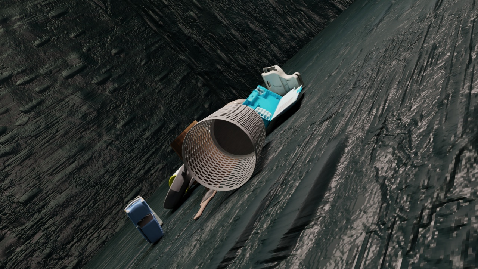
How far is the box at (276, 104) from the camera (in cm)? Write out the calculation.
Edge pixels: (263, 122), (301, 85)
Physical size across the view: about 15.5 cm
Size in the image = sqrt((301 - 263)^2 + (122 - 85)^2) = 53 px
Focal length: about 340 px
Depth = focal length * physical size / size in the image = 340 * 15.5 / 53 = 99.4 cm
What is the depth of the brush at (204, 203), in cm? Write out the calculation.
Edge pixels: (213, 190), (193, 219)
Physical size across the view: about 8.7 cm
Size in the image = sqrt((213 - 193)^2 + (219 - 190)^2) = 35 px
Depth = focal length * physical size / size in the image = 340 * 8.7 / 35 = 84.5 cm
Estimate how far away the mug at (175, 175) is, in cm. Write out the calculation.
Edge pixels: (183, 164), (186, 192)
Physical size across the view: about 11.4 cm
Size in the image = sqrt((186 - 183)^2 + (192 - 164)^2) = 28 px
Depth = focal length * physical size / size in the image = 340 * 11.4 / 28 = 138.4 cm
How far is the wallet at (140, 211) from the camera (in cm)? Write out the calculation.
Edge pixels: (137, 196), (161, 225)
Physical size across the view: about 12.9 cm
Size in the image = sqrt((161 - 137)^2 + (225 - 196)^2) = 38 px
Depth = focal length * physical size / size in the image = 340 * 12.9 / 38 = 115.4 cm
